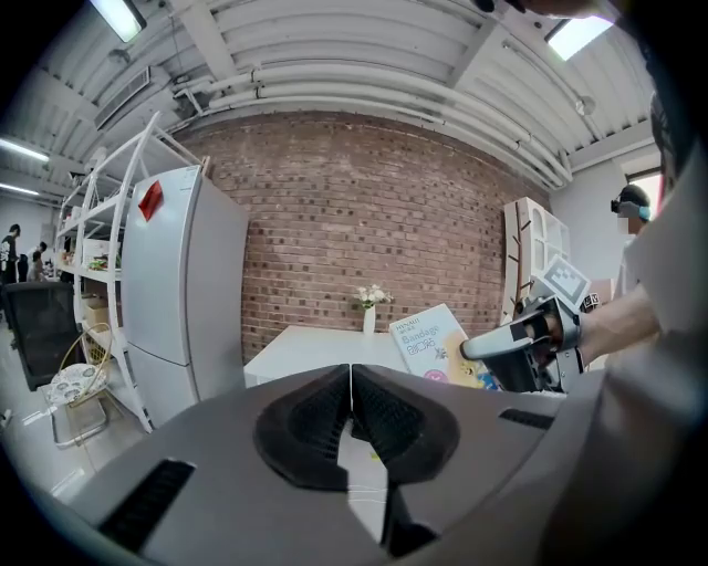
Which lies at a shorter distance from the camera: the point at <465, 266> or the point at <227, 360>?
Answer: The point at <227, 360>
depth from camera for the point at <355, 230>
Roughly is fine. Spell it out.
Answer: One hundred fifteen centimetres
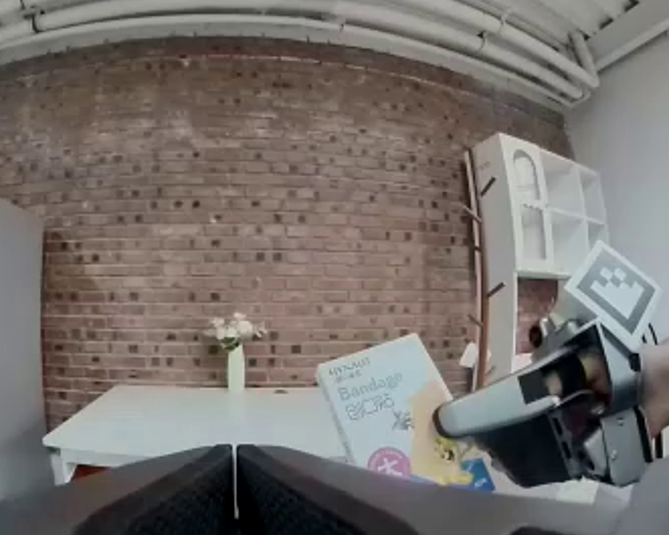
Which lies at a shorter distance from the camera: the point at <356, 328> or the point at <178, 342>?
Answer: The point at <178, 342>
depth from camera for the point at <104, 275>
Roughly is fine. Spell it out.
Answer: One hundred nine centimetres
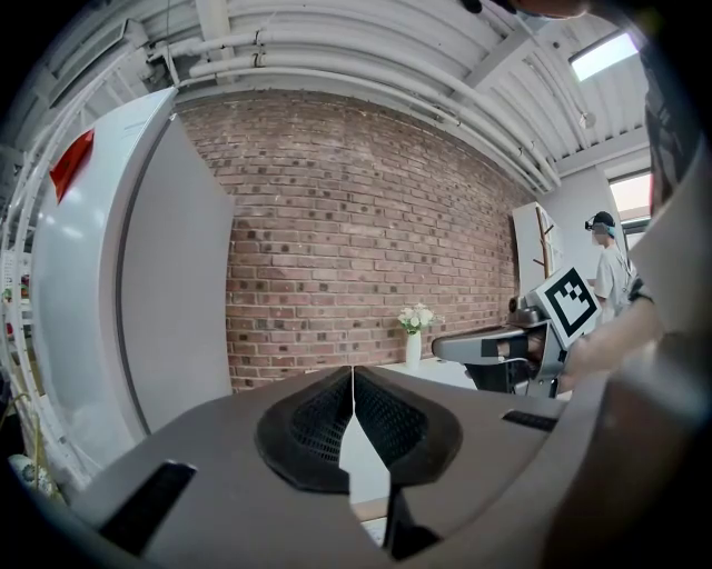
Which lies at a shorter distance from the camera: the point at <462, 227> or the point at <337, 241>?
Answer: The point at <337, 241>
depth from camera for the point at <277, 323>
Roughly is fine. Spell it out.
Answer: Seventy-three centimetres
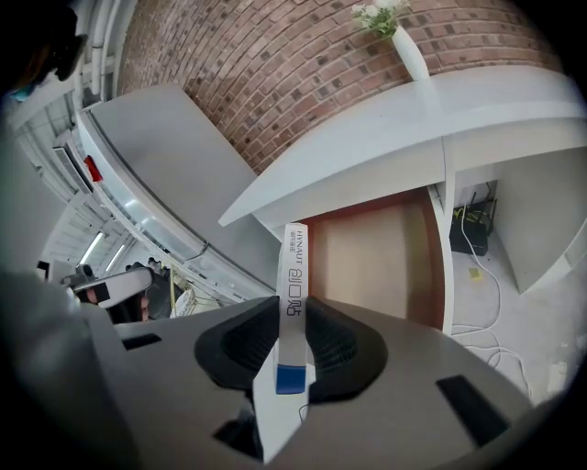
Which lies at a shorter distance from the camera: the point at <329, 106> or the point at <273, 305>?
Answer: The point at <273, 305>
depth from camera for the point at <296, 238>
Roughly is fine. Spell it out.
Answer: Twelve centimetres
